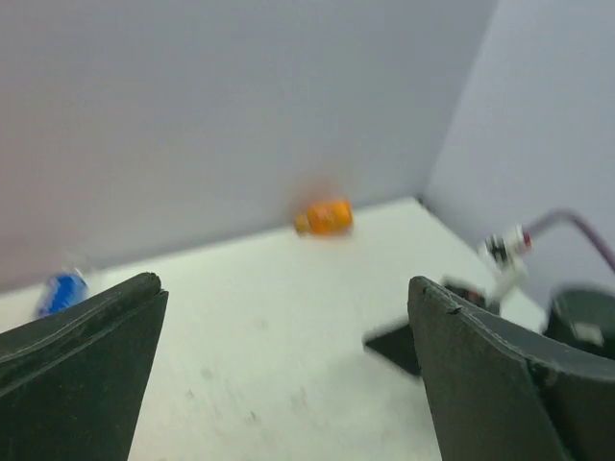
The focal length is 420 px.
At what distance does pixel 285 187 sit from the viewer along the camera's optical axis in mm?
809

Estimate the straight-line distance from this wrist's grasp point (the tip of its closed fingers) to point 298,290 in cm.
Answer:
61.7

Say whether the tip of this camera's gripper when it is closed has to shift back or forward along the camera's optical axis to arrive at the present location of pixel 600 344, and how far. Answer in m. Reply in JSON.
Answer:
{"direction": "forward", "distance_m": 0.155}

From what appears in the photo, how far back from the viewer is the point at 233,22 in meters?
0.57

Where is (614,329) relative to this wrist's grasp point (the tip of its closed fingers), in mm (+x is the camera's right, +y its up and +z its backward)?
(232, -54, -155)

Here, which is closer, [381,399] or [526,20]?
[381,399]

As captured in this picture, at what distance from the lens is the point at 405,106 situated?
2.729ft

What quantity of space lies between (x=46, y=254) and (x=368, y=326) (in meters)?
0.54

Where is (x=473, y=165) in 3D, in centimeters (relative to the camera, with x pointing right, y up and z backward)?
(37.1, 14.5, -94.0)

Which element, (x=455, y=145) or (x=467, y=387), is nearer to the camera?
(x=467, y=387)

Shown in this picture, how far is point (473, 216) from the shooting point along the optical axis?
966mm

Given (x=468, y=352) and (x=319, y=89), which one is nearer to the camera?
(x=468, y=352)

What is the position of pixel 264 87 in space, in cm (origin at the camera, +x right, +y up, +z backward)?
(-6.8, 22.5, -65.7)

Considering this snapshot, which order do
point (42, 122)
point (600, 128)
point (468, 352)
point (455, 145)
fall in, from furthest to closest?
point (455, 145) → point (600, 128) → point (42, 122) → point (468, 352)

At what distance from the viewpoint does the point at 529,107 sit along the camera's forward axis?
31.61 inches

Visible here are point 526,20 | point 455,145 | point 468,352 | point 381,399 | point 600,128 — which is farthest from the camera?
point 455,145

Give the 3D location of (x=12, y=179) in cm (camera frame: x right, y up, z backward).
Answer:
(-40.3, 7.0, -55.5)

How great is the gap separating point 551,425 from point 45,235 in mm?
717

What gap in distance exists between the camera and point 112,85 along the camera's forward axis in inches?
21.47

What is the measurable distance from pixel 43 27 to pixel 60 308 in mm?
373

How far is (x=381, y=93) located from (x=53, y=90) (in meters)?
0.54

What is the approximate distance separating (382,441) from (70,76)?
0.63 m

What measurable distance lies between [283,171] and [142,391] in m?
0.67

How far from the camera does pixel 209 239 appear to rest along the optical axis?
79.3 cm

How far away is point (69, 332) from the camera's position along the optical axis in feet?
0.29

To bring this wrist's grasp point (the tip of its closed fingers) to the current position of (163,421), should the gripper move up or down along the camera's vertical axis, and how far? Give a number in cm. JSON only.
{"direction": "down", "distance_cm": 23.4}

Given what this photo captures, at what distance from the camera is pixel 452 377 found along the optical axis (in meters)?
0.10
